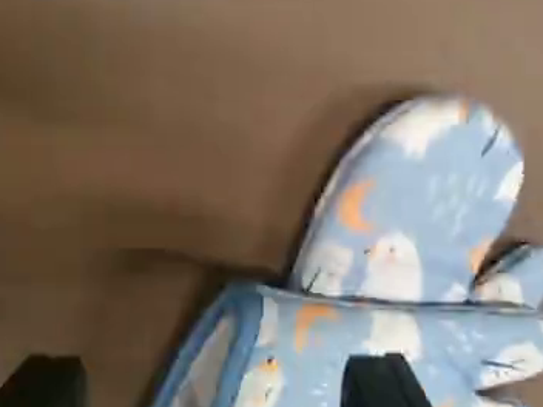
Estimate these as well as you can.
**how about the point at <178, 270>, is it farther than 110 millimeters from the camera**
yes

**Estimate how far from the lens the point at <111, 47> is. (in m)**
The camera is 0.213 meters from the point at <111, 47>.

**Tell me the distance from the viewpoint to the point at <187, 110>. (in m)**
Depth: 0.234 meters.

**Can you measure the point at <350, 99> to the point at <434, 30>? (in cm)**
Around 4.9 centimeters, point to point.

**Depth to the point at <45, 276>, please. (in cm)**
About 24.0 centimeters.

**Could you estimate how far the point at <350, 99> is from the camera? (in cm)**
Roughly 26.1 centimeters.

